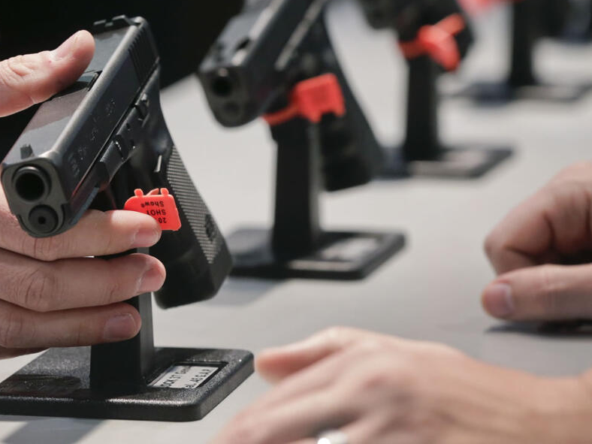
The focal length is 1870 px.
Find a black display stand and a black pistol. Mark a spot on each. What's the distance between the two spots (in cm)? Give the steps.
Black display stand: at (124, 379), depth ≈ 98.9 cm
Black pistol: at (116, 160), depth ≈ 96.0 cm
Gap in the image plane ≈ 11.6 cm
Depth gap = 98.9 − 96.0 = 2.9 cm
Total distance = √(gap in the image plane² + depth gap²) = √(11.6² + 2.9²) = 12.0 cm
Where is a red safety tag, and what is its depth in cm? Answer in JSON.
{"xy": [311, 101], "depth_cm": 123.3}
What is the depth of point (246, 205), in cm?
142.7
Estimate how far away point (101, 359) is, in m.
0.992
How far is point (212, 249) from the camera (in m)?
1.035
